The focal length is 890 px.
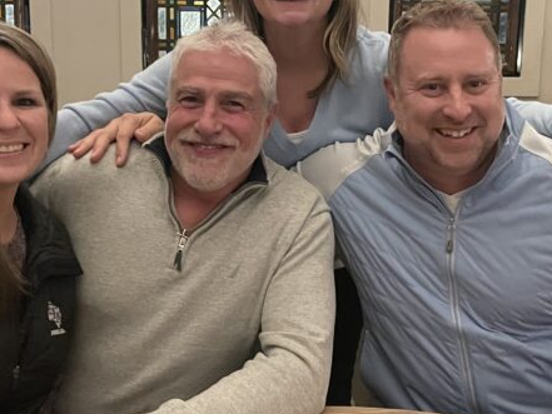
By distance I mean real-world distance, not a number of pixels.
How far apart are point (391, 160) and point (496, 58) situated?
0.91ft

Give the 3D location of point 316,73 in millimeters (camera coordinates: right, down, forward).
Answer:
(102, -339, 2239)

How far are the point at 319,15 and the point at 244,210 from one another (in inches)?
29.1

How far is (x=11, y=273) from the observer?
143 centimetres

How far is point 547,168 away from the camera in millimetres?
1653

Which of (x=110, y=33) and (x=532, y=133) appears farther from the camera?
(x=110, y=33)

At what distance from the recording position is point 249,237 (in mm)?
1589

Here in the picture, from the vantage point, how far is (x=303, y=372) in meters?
1.40

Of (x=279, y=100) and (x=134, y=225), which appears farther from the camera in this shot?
(x=279, y=100)

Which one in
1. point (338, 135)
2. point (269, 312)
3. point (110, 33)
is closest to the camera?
point (269, 312)

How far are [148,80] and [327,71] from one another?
44cm

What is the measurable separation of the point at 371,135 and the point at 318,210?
48 centimetres

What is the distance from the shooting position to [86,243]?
163 cm

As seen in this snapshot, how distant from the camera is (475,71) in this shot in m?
1.62

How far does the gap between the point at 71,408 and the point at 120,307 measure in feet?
0.68

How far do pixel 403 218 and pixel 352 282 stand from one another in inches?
11.7

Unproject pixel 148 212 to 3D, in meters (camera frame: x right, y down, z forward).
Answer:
(-0.23, 0.01, 1.63)

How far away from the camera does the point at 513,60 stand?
4828 millimetres

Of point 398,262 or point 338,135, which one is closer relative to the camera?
point 398,262

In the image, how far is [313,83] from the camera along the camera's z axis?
2226mm

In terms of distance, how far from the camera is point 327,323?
59.2 inches

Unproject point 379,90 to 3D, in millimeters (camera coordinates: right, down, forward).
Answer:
(259, -290, 2202)

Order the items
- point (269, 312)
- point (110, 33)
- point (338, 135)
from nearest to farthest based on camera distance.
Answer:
point (269, 312) < point (338, 135) < point (110, 33)
